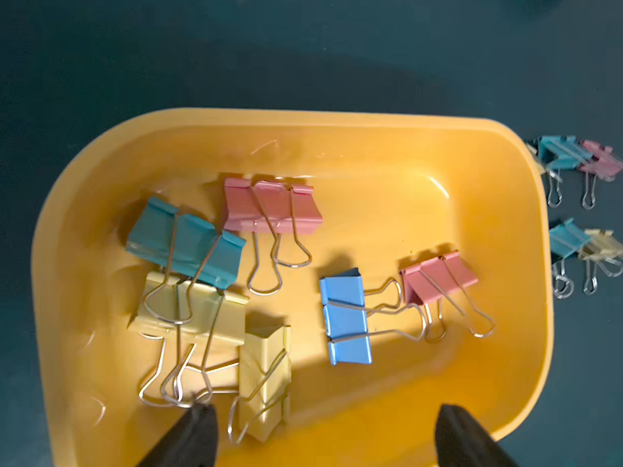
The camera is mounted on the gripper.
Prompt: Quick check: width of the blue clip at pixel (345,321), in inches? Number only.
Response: 1.0

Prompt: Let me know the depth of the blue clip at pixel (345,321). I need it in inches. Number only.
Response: 7.8

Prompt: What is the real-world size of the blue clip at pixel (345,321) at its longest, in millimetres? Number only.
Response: 51

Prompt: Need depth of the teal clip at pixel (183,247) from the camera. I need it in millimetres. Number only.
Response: 158

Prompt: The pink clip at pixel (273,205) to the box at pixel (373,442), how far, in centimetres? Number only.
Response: 12.6

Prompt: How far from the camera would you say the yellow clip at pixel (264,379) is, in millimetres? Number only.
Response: 171

